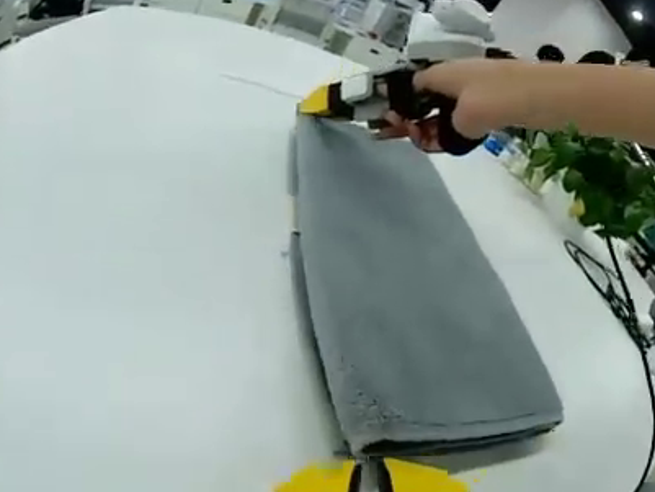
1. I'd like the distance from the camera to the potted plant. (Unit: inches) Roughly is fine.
~23 in
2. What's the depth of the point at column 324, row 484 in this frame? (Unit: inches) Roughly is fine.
~3 in
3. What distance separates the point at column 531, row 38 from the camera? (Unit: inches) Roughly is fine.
~101 in
